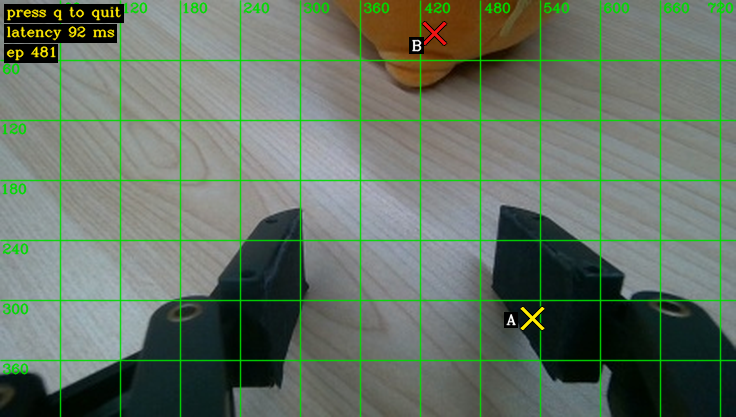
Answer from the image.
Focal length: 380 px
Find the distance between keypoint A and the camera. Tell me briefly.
Depth: 7.6 cm.
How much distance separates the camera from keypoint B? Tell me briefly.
12.8 cm or so.
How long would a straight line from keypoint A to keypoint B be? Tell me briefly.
Estimated: 9.8 cm.
